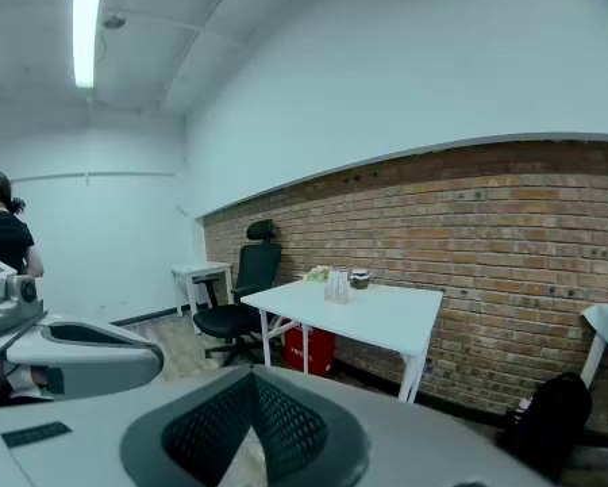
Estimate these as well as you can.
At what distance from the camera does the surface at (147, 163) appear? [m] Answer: Close to 2.29 m.
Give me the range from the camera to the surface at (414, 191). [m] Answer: Approximately 1.08 m.
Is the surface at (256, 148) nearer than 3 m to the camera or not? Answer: Yes
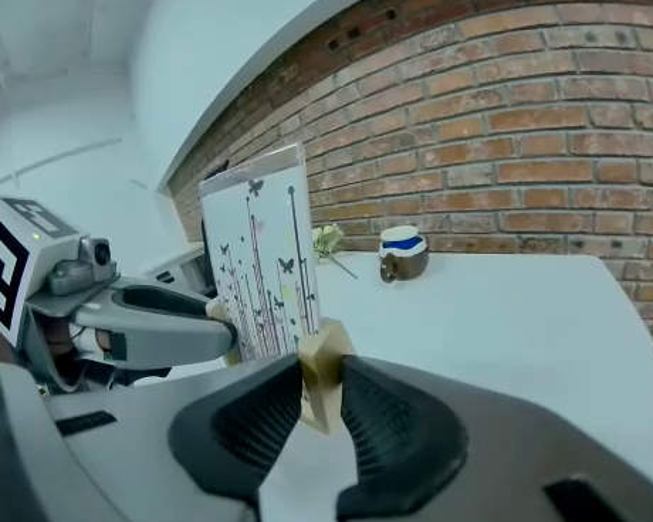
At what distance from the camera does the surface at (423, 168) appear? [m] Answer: Close to 0.50 m.
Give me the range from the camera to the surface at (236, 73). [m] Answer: Approximately 0.57 m.
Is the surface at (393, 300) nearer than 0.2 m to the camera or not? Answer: No
